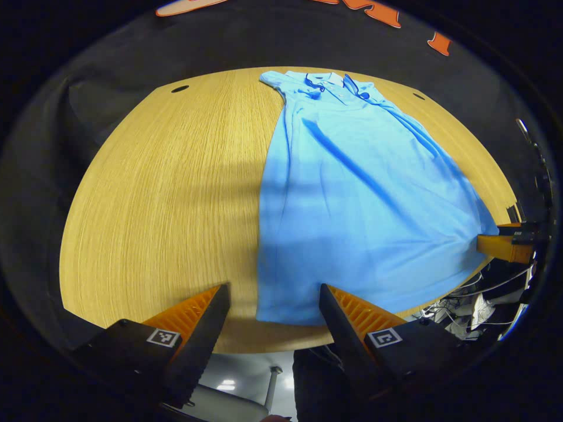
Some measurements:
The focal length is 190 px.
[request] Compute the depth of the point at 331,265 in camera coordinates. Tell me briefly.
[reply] Roughly 16 cm from the viewpoint.
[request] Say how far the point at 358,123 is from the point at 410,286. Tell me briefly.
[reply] Approximately 29 cm.
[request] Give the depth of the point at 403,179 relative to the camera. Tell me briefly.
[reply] 21 cm.
